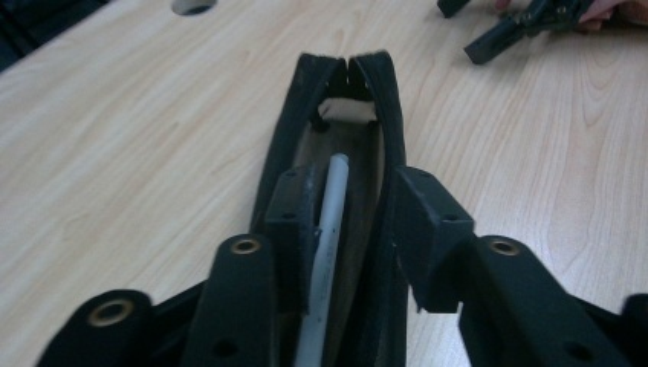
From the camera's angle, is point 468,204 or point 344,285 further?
point 468,204

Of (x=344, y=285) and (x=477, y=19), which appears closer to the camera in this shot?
(x=344, y=285)

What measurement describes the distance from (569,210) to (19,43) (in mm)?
1767

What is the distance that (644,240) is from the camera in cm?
20.1

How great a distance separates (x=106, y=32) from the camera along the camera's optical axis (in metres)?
0.333

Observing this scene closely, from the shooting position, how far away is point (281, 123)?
0.181 metres

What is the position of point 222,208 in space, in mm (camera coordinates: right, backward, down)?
(-68, -222, 17)

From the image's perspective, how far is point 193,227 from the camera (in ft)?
0.708

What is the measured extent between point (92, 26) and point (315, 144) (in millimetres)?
283

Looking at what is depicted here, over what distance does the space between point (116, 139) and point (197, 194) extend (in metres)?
0.091

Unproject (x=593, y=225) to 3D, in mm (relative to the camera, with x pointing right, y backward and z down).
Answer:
(170, -207, 26)

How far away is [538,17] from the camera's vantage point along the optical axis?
249mm

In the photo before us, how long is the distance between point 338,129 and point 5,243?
0.235 metres

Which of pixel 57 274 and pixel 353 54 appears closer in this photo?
pixel 57 274

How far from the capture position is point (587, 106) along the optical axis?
25.9 cm

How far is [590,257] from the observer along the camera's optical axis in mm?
197

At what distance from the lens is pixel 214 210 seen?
22.2 cm
